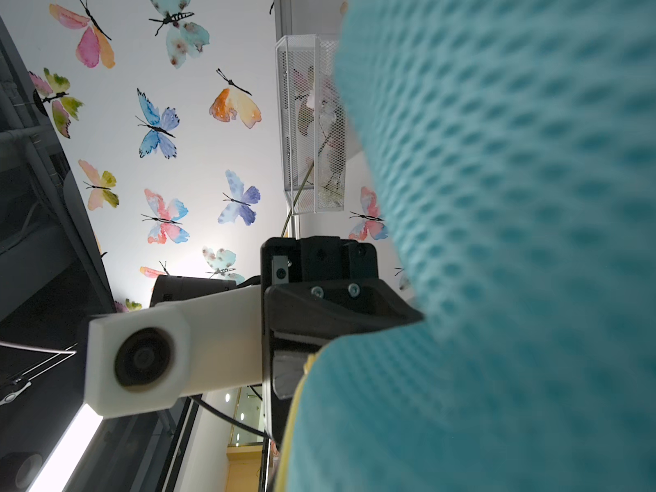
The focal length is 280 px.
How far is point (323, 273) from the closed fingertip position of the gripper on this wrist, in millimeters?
68

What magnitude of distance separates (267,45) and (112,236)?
2.006ft

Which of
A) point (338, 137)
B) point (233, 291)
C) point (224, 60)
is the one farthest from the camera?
point (224, 60)

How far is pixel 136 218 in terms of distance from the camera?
0.702 m

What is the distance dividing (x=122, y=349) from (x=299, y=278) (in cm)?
8.5

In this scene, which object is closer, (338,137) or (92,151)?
(338,137)

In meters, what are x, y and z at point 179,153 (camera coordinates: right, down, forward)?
(-0.358, -0.208, 0.639)

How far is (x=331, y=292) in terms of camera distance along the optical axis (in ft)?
0.430

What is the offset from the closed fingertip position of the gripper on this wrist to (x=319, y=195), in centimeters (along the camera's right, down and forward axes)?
(-1.1, -13.9, 42.0)

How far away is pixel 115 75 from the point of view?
55.3 cm

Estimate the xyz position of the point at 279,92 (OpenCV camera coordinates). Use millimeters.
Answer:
(-96, -277, 526)

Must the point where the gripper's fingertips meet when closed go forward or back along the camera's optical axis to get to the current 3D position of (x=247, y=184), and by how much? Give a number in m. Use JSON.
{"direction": "forward", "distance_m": 0.591}

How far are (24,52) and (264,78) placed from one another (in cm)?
48.5

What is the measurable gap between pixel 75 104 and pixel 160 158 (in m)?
0.193

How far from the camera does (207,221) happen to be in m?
0.722

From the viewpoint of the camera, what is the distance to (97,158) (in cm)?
63.1

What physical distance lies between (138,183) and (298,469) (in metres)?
0.794

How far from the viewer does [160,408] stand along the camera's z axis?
0.099 meters

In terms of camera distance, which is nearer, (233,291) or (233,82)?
(233,291)

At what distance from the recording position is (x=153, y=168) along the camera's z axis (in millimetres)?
651

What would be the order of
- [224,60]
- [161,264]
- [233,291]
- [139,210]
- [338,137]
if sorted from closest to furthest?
[233,291], [338,137], [224,60], [139,210], [161,264]

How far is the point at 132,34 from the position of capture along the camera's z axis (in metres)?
0.520

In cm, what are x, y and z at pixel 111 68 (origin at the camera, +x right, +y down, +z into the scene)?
(-45.5, -34.6, 54.5)

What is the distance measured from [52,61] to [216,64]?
1.110ft

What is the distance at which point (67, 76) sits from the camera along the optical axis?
1.791 feet
